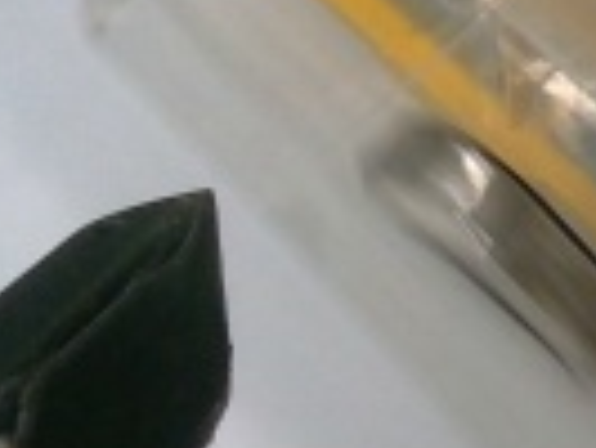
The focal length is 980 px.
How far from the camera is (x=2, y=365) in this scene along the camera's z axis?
7.0 cm

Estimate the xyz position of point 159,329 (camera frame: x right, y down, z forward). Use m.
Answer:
(-0.011, 0.008, 0.083)

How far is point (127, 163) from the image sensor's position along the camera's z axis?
38.6 centimetres

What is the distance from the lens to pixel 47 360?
0.233 feet

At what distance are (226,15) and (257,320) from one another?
19.6cm

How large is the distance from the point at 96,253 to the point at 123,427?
1.4cm

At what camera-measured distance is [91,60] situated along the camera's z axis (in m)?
0.409

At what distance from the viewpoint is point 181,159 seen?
38.3 cm

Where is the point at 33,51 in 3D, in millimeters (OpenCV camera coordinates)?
(-100, -68, 416)

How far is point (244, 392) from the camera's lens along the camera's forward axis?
34.0cm

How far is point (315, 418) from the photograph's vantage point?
1.085 ft

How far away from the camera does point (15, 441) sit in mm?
68

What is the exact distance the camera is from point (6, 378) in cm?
6.9

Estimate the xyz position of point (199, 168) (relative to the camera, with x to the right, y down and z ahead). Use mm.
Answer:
(-34, -21, 379)
